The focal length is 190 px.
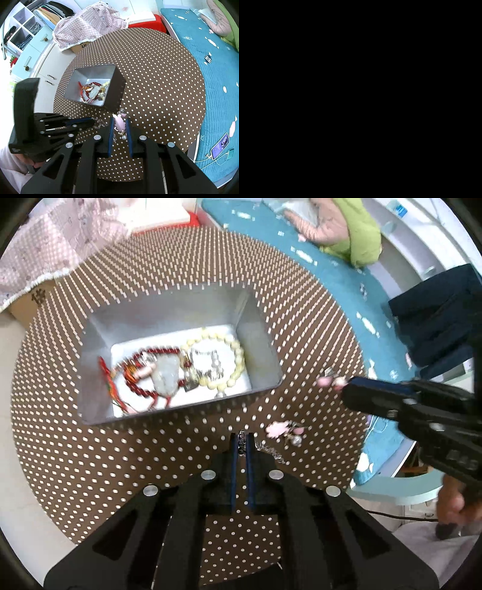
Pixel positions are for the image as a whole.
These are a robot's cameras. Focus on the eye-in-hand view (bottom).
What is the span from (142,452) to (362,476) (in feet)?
2.202

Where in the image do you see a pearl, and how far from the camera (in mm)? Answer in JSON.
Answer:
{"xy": [282, 431], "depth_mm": 177}

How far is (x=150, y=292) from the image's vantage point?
0.112 meters

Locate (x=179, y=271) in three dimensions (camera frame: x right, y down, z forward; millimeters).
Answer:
(-84, -167, 203)

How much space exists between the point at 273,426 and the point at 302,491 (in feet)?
0.370

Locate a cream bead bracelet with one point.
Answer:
(238, 366)

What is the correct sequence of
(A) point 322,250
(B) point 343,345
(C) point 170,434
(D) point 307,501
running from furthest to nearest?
(A) point 322,250 > (B) point 343,345 > (C) point 170,434 > (D) point 307,501

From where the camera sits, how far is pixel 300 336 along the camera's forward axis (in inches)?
8.56

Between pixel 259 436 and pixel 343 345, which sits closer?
pixel 259 436

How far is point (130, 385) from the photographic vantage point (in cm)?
15.1

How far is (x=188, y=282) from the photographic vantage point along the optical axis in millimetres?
200

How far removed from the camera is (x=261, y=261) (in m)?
0.243

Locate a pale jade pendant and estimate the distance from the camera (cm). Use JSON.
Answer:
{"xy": [164, 377], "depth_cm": 15.4}

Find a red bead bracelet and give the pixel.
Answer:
(162,353)

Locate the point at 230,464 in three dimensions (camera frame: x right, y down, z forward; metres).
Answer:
(-0.005, 0.036, 0.088)

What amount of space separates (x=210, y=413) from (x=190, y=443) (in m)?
0.033

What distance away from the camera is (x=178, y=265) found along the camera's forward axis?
0.674 feet

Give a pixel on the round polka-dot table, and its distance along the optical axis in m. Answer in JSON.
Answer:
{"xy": [90, 454], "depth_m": 0.127}

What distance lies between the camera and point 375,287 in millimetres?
916

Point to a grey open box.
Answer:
[259,339]

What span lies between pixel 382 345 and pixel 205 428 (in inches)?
38.36

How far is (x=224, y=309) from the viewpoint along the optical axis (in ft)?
0.523

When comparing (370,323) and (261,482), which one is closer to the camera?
(261,482)
